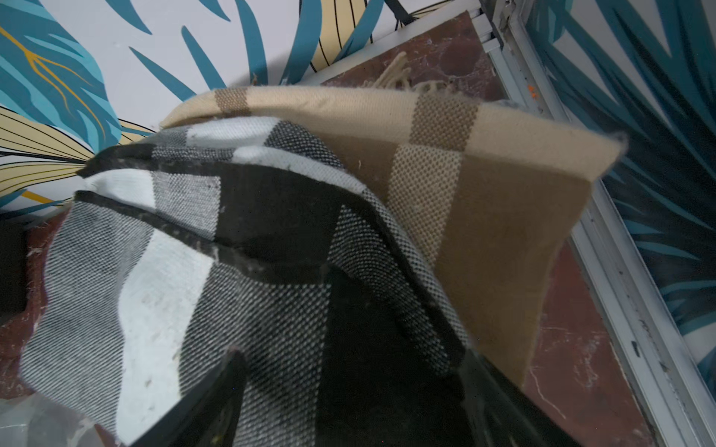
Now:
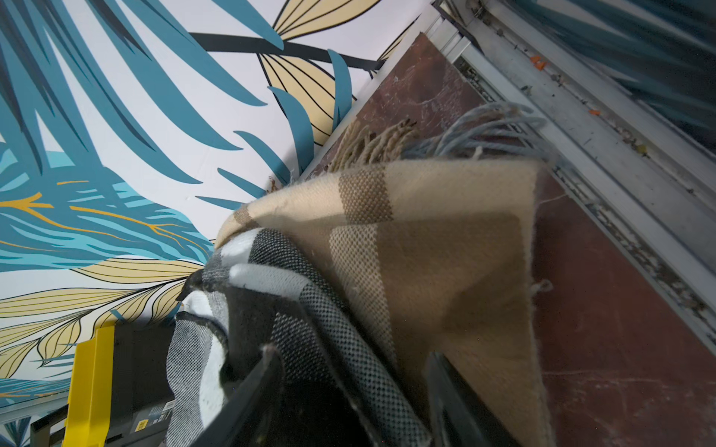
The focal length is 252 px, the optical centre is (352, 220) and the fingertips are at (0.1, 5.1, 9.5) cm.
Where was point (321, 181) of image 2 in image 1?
[388, 93]
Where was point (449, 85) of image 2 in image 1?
[480, 72]
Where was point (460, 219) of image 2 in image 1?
[544, 170]
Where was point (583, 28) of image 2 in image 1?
[580, 80]
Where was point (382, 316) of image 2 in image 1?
[433, 239]
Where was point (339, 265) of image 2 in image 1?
[401, 181]
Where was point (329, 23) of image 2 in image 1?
out of view
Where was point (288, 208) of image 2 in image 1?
[324, 108]
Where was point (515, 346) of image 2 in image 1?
[533, 281]
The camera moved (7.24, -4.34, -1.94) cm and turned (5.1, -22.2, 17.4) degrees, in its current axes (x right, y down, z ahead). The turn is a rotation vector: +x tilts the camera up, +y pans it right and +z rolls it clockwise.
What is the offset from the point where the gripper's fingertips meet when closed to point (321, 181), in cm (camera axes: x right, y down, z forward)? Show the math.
Same point in image 1: (388, 93)
Lens distortion: small
With the camera's turn undone = (388, 93) rotated by (-5.1, 22.2, -17.4) degrees = (451, 88)
Parallax in x = 451 - 321 = 130 px
Pixels from centre = 451 - 352 = 99 px
Depth = (focal length * move right - pixels from centre * move ahead) / parallax = (252 * 7.24 - 99 * (-1.94)) / 130 = (1824.48 - (-192.06)) / 130 = 2016.54 / 130 = 15.5 cm
Right of the camera ≈ -1.9 cm
Down from the camera ≈ -2.2 cm
From the fingertips = (right, down, depth) - fingertips = (-1.9, -2.2, 15.5) - (0.1, 5.1, 9.5) = (-2.0, -7.3, 6.0) cm
Between the fingers? no
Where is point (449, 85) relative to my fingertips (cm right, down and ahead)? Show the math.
Same point in image 1: (480, 72)
Lens distortion: small
With the camera's turn undone = (480, 72) rotated by (-5.1, 22.2, -17.4) degrees = (557, 10)
Parallax in x = 557 - 449 = 108 px
Pixels from centre = 557 - 352 = 205 px
Depth = (focal length * move right - pixels from centre * move ahead) / parallax = (252 * 7.24 - 205 * (-1.94)) / 108 = (1824.48 - (-397.7)) / 108 = 2222.18 / 108 = 20.6 cm
Right of the camera ≈ 8.0 cm
Down from the camera ≈ -10.4 cm
From the fingertips = (right, down, depth) - fingertips = (8.0, -10.4, 20.6) - (0.1, 5.1, 9.5) = (7.9, -15.5, 11.1) cm
Between the fingers? no
